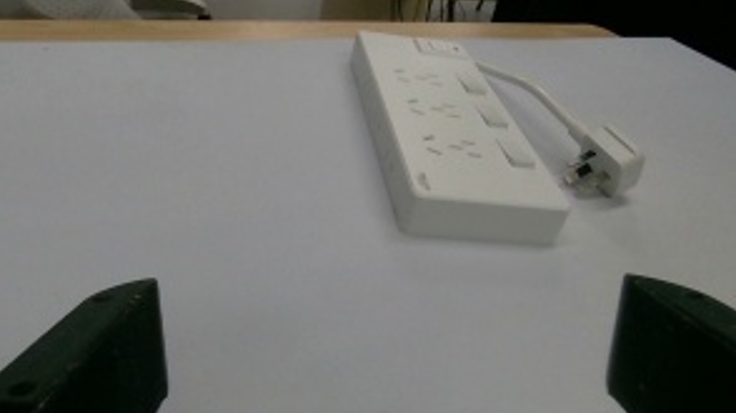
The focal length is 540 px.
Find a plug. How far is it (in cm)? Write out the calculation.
Location: (607, 168)
Edges: (582, 152), (640, 177)
Span in the image = √((640 − 582)² + (177 − 152)²) = 63 px
Real span ≈ 3.6 cm
Distance = focal length × real span / span in the image = 540 × 3.6 / 63 = 30.9 cm
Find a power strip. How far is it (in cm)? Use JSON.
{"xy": [474, 191], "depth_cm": 26.8}
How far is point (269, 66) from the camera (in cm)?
39.3
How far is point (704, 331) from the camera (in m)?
0.078
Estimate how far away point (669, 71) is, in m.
0.557
